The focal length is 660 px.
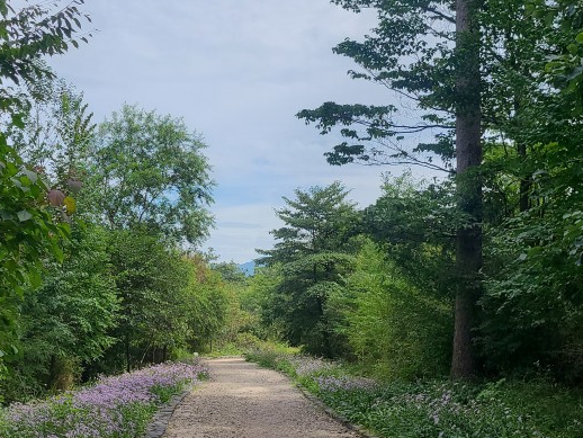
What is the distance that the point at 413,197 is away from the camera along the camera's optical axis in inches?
524

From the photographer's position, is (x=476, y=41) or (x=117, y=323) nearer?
(x=476, y=41)

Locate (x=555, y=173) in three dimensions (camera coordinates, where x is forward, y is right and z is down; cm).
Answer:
(593, 229, -38)

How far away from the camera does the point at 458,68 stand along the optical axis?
12819 millimetres

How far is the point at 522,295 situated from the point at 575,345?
1.10 m

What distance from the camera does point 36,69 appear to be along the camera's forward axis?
381cm

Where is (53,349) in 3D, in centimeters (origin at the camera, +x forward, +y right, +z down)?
(1526, -565, 310)

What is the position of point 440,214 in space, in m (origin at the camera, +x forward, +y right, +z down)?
(12.91, 2.85, -0.06)

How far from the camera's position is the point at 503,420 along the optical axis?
8.86 metres

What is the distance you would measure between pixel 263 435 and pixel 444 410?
119 inches

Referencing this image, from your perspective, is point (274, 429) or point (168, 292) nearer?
point (274, 429)

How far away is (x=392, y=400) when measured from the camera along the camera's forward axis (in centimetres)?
1242

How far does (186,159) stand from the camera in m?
31.8

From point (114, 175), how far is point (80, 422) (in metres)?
20.6

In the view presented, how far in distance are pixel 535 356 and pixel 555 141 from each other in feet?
23.9

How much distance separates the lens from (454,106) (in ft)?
42.4

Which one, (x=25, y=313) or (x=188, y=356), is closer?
(x=25, y=313)

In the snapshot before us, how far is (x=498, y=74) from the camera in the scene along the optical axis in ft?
38.4

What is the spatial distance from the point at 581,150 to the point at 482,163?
6.90m

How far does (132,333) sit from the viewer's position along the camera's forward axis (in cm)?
2406

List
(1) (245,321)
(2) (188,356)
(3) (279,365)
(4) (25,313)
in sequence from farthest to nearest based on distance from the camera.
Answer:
(1) (245,321)
(2) (188,356)
(3) (279,365)
(4) (25,313)

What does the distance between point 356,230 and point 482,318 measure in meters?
3.13

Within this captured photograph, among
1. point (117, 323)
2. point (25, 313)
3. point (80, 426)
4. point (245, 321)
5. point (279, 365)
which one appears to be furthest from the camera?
point (245, 321)
